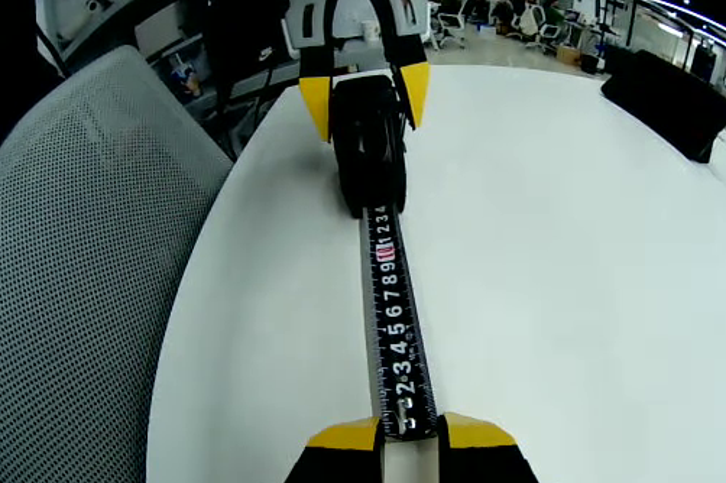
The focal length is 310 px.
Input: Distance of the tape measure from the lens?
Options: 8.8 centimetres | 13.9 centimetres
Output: 13.9 centimetres
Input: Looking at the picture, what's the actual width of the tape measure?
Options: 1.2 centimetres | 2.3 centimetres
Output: 2.3 centimetres
